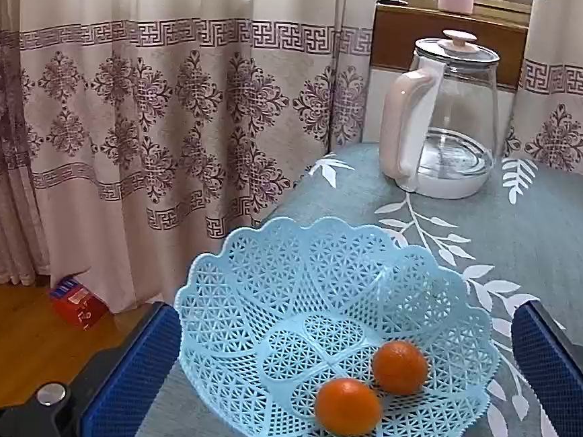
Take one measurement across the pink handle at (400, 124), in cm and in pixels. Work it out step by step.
True span ≈ 12.9 cm
Endpoints: (387, 175), (414, 70)
Span in the image = √((414 - 387)² + (175 - 70)²) = 108 px
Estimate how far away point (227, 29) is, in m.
0.701
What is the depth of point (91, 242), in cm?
107.8
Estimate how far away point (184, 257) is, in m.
0.925
